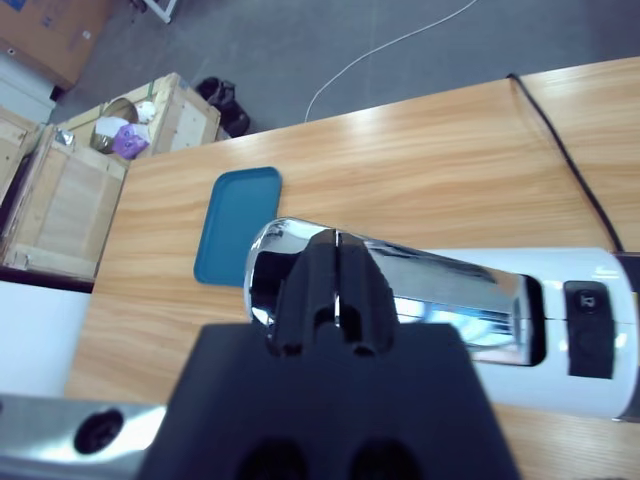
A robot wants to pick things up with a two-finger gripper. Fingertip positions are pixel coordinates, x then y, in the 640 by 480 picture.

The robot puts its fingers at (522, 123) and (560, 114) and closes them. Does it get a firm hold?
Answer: Yes

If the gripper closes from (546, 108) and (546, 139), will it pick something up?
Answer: No

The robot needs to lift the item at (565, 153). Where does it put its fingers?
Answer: [[534, 129], [556, 120]]

